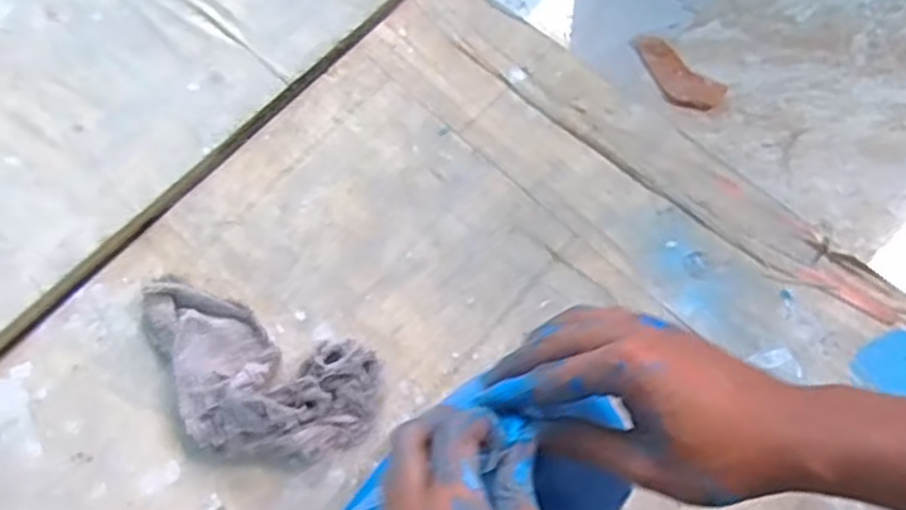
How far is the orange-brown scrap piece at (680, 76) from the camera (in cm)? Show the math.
Edges: (631, 41), (718, 105)
Actual size ~ 9.8 cm
Size in the image = sqrt((718 - 631)**2 + (105 - 41)**2) = 108 px
Focal length ~ 810 px
Distance from the camera = focal length * actual size / size in the image = 810 * 9.8 / 108 = 73.5 cm
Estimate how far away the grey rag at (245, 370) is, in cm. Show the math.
Edges: (142, 327), (378, 412)
Actual size ~ 17.4 cm
Size in the image = sqrt((378 - 142)**2 + (412 - 327)**2) = 251 px
Distance from the camera = focal length * actual size / size in the image = 810 * 17.4 / 251 = 56.2 cm
